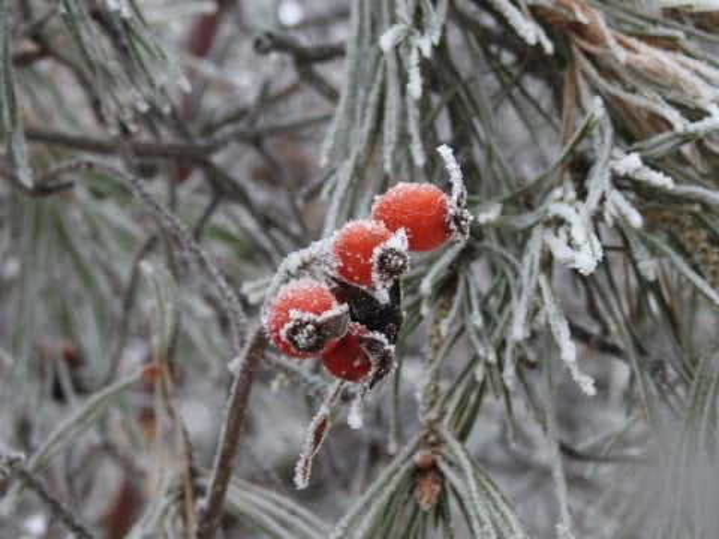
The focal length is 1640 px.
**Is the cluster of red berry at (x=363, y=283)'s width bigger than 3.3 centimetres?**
No.

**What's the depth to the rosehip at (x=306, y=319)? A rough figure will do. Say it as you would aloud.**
Twenty-six centimetres.

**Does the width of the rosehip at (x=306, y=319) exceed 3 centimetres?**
No.

